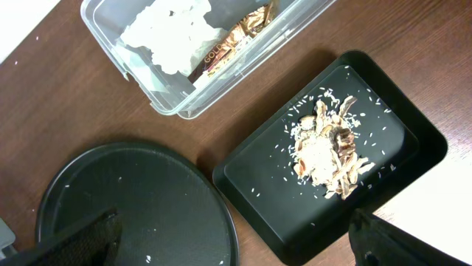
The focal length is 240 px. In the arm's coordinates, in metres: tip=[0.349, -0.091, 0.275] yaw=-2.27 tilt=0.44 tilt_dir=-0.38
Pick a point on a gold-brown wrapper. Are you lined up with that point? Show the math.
Gold-brown wrapper: pixel (240, 38)
Spot straight below the gripper: (261, 152)
Error right in the picture ≈ -0.029 m
Error up in the picture ≈ 0.164 m
Picture right, in the arm's axes = (cos(yaw), sin(yaw)) = (cos(-2.27), sin(-2.27)) = (-0.644, -0.765)
Picture up, in the arm's axes = (-sin(yaw), cos(yaw)) = (0.765, -0.644)
Move = error right * picture right + error up * picture up = -0.029 * (-0.644, -0.765) + 0.164 * (0.765, -0.644) = (0.144, -0.083) m
Goal = tip + move = (0.349, -0.091) + (0.144, -0.083) = (0.493, -0.174) m
Length of the move = sqrt(0.144^2 + (-0.083)^2) = 0.166 m
Lined up (within 0.02 m)? 0.166 >= 0.02, so no
